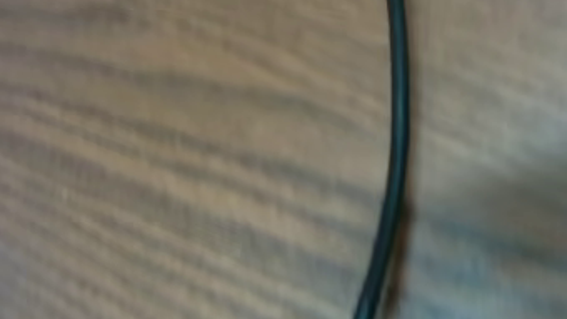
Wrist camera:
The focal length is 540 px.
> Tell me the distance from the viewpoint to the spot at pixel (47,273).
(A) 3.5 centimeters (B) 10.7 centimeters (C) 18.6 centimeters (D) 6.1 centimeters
(C) 18.6 centimeters
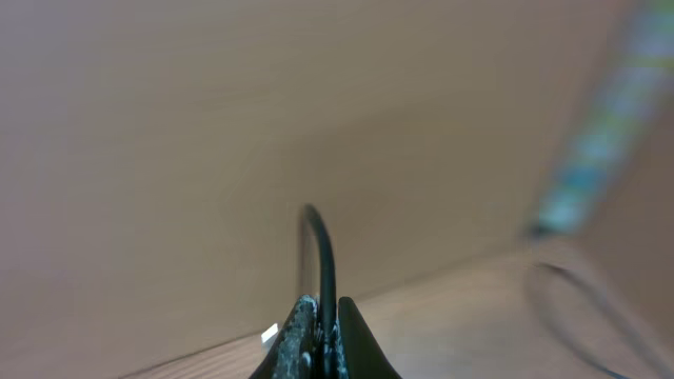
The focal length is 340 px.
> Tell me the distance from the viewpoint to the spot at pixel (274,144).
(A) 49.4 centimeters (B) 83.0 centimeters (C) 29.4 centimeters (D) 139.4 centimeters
(C) 29.4 centimeters
